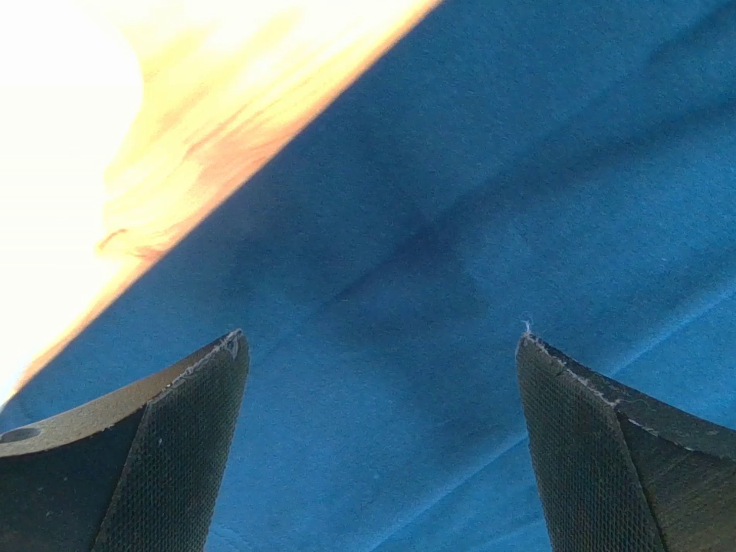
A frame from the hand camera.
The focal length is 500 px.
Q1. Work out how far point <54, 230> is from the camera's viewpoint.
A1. 17 cm

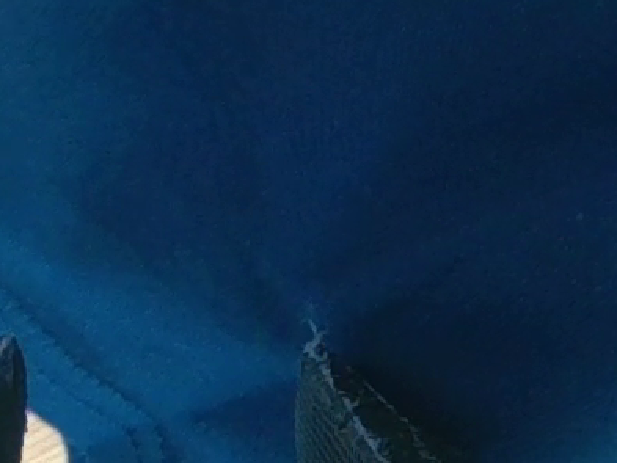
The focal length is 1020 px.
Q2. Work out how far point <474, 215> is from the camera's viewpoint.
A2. 14 cm

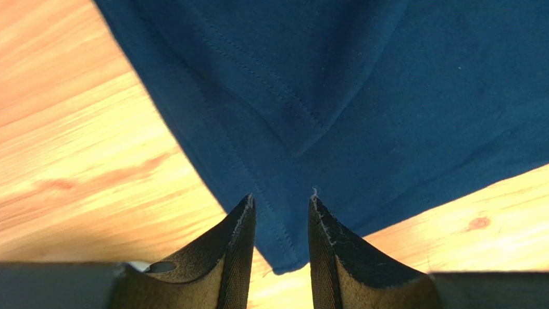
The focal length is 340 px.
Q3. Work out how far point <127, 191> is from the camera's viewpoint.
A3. 20 cm

